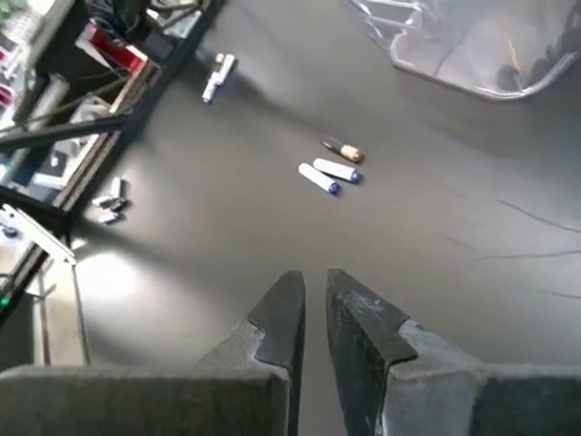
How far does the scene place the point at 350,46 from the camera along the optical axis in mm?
402

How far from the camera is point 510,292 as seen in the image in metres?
0.229

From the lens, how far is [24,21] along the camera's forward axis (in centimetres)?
89.3

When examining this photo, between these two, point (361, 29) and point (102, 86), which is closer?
point (361, 29)

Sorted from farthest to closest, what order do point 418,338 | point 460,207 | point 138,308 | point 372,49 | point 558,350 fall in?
1. point 138,308
2. point 372,49
3. point 460,207
4. point 558,350
5. point 418,338

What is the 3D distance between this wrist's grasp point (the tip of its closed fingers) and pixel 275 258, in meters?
0.244

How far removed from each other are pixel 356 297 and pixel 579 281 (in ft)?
0.615

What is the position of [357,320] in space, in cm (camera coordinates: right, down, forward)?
(1.3, 2.0, 7.7)

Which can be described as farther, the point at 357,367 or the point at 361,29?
the point at 361,29

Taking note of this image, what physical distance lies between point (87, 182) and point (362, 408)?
71.8 cm

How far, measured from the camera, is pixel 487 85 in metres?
0.289

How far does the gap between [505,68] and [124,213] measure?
510 millimetres

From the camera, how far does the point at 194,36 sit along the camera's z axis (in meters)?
0.652

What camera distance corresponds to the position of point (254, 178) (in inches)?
16.32

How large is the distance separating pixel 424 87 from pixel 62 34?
93.6 centimetres

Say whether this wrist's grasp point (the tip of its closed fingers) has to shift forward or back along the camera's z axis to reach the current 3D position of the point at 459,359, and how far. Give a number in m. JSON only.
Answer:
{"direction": "back", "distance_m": 0.048}

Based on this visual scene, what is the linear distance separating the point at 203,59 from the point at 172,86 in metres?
0.079

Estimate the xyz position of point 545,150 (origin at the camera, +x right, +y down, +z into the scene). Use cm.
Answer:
(15.7, -4.1, 24.8)

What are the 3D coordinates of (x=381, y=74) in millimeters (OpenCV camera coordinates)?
(82, -130, 359)

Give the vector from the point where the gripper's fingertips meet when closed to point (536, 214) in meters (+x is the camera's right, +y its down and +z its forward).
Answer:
(0.140, -0.022, 0.128)

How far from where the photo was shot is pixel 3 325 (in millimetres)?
730

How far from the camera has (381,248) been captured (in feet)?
0.954

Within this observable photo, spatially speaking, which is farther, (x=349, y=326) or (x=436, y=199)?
(x=436, y=199)

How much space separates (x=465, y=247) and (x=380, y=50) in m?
0.214

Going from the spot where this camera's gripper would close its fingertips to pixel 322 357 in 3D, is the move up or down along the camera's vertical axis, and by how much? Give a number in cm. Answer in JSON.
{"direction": "down", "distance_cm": 8.2}

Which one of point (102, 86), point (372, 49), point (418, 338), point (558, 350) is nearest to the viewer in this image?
point (418, 338)

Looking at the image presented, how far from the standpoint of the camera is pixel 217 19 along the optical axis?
64.1cm
